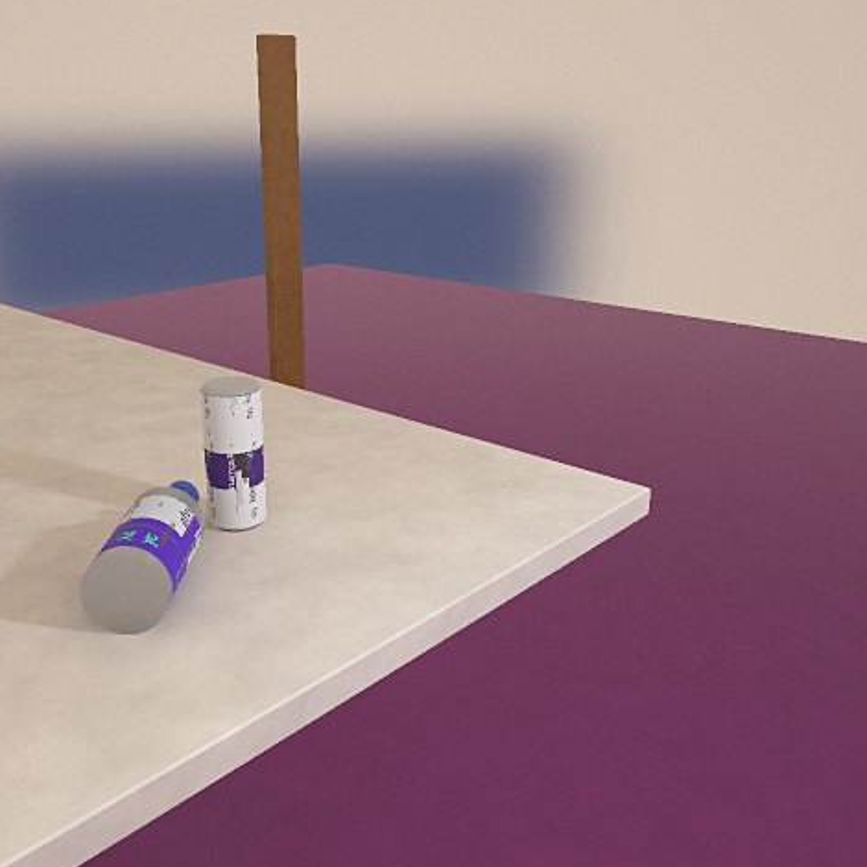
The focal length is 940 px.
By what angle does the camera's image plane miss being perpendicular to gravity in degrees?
Approx. 71 degrees.
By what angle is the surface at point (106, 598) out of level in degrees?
Approx. 90 degrees.
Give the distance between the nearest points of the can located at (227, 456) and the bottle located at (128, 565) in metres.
Approx. 0.009 m.
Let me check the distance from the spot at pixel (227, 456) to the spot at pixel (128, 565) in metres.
Approx. 0.178 m.
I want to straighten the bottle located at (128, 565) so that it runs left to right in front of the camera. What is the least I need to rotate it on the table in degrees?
Approx. 89 degrees.
